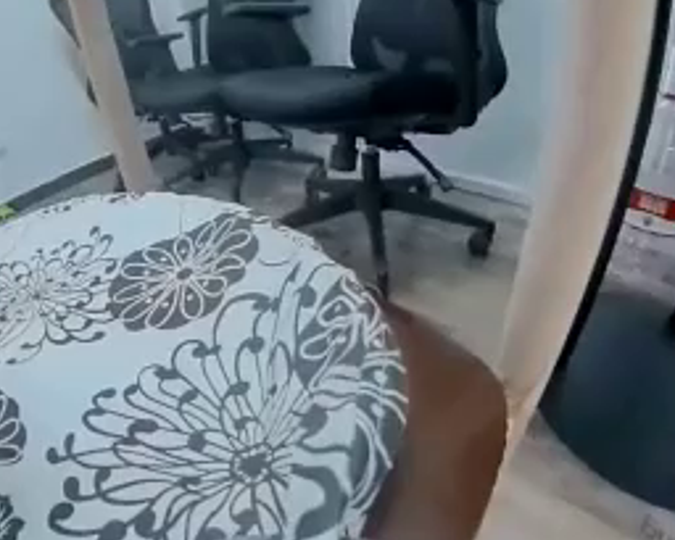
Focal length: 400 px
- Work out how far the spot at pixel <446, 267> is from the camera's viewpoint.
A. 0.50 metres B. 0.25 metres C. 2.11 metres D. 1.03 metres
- D
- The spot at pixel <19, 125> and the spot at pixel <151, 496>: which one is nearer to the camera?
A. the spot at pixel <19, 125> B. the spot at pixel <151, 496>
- B
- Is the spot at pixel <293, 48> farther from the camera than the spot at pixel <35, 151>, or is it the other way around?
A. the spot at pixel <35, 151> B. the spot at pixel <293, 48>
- A
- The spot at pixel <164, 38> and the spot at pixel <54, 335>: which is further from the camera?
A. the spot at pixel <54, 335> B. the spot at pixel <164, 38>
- B
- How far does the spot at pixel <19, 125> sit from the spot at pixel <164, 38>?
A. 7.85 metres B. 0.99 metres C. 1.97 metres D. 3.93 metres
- B
